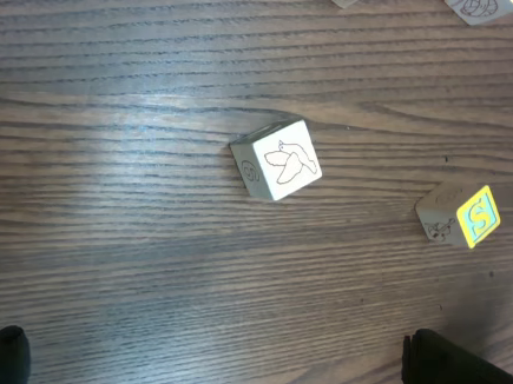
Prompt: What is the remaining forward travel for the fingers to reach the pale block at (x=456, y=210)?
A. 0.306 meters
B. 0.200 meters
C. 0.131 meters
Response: C. 0.131 meters

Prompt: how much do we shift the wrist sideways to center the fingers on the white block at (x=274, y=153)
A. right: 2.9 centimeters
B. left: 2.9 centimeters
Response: A. right: 2.9 centimeters

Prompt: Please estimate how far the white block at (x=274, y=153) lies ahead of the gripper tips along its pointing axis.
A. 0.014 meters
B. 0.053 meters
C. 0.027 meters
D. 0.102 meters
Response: D. 0.102 meters

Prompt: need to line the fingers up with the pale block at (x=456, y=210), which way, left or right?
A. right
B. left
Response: A. right

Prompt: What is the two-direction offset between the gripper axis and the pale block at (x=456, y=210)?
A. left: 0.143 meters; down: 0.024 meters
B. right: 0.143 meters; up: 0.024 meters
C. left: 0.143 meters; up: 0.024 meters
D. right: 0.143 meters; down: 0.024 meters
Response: D. right: 0.143 meters; down: 0.024 meters

